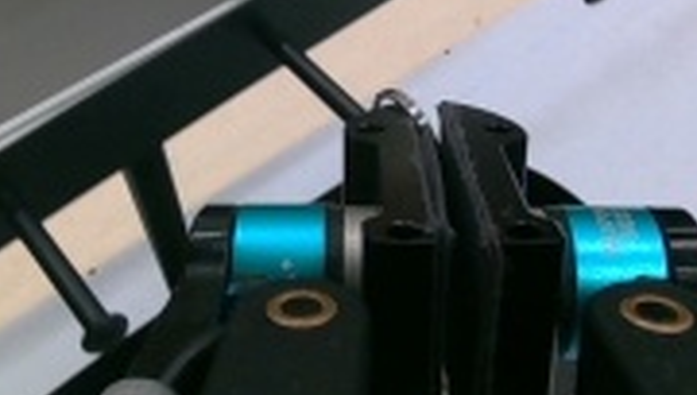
**Question:** how far the surface at <640, 168> from the surface at <369, 276>
No need to be exact. Say it as you would aloud.
**Answer:** thirteen inches

**Question:** Let me know the depth of the surface at <633, 60>. No need to be exact. Say it as you would aloud.
**Answer:** sixteen inches

**Question:** how far between the surface at <234, 276> and the surface at <547, 67>
No need to be exact. Say it as you would aloud.
**Answer:** fourteen inches

